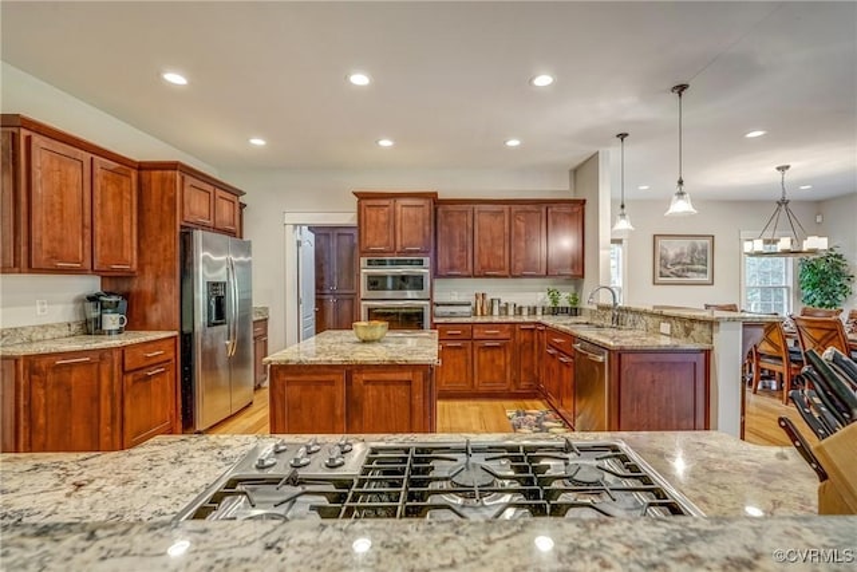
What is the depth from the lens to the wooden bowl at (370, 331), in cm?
281.2
